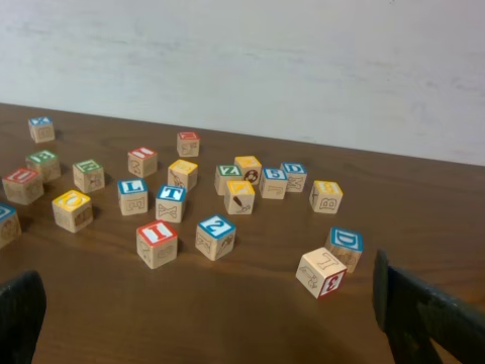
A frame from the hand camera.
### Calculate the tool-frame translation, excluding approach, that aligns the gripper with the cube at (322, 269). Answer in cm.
10 right / 13 down

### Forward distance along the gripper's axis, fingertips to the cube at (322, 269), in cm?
17

